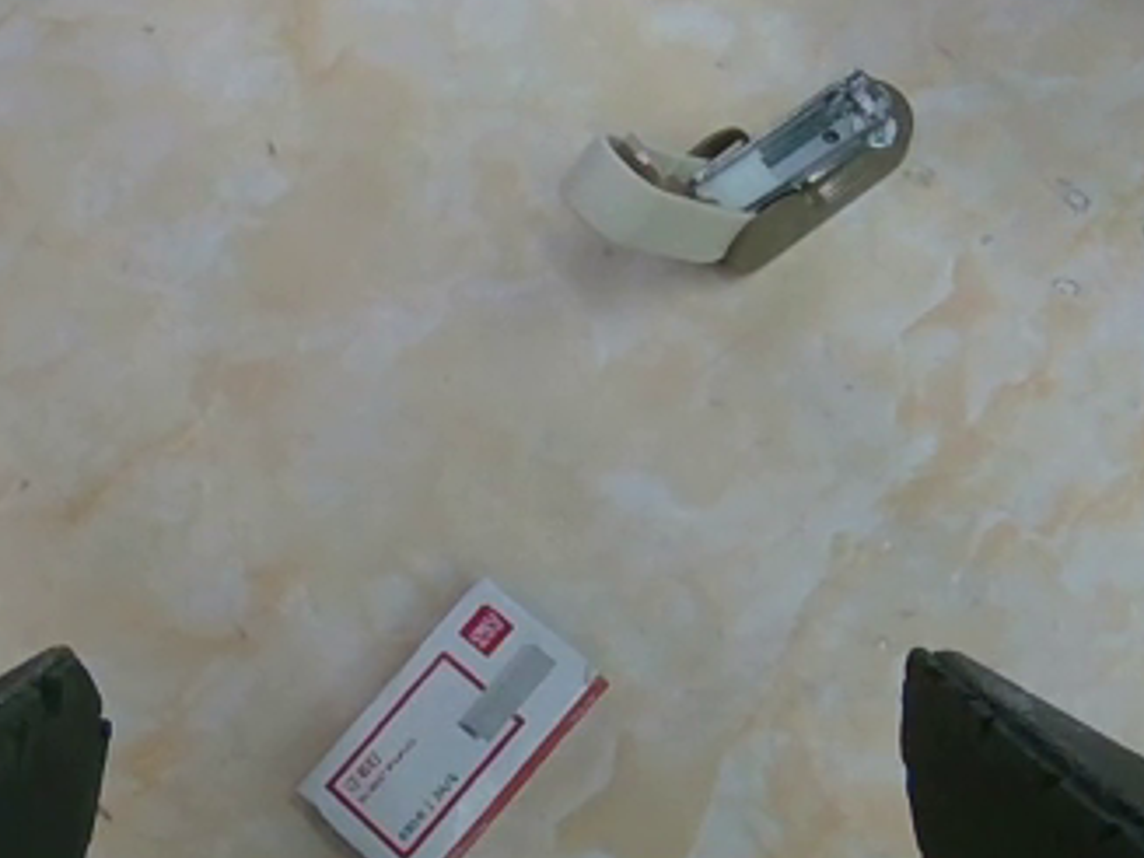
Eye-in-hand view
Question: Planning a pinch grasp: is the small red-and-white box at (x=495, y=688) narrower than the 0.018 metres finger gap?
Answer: no

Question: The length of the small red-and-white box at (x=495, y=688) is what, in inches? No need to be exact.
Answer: 3 inches

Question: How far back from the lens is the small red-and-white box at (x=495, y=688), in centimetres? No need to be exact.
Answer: 32 centimetres

